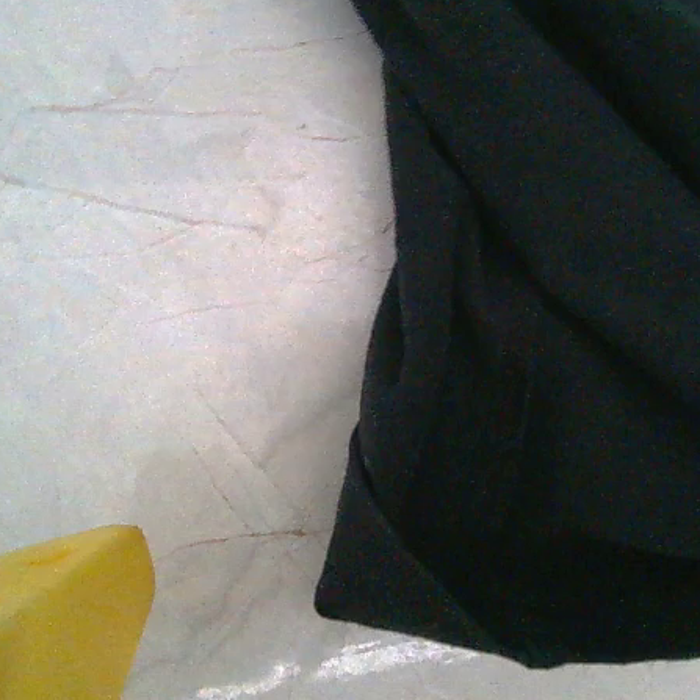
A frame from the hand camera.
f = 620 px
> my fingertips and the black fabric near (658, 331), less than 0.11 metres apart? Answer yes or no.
Yes.
